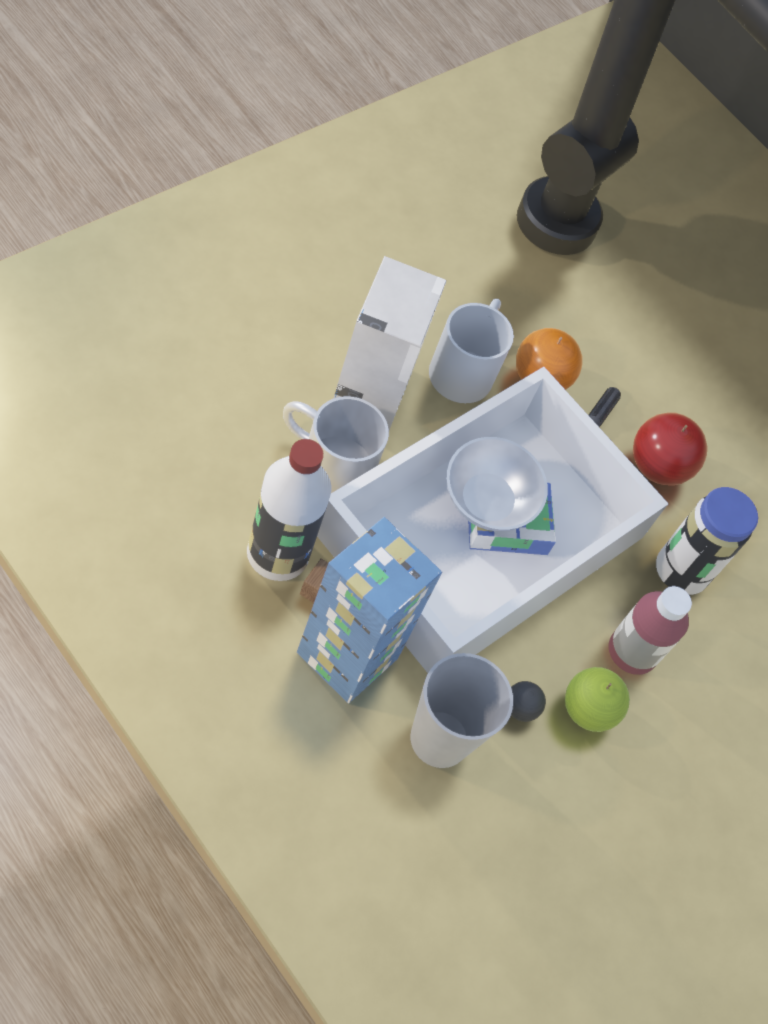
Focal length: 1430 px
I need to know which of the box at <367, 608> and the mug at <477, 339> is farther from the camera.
The mug.

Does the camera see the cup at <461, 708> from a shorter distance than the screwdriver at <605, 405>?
Yes.

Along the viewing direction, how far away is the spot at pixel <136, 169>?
Approximately 2.74 m.

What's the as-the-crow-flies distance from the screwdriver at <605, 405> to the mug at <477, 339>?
Approximately 0.16 m.

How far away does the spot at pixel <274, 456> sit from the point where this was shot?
Approximately 1.50 m.

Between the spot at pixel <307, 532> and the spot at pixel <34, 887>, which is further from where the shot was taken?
The spot at pixel <34, 887>.

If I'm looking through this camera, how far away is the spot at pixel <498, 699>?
Approximately 1.32 m.

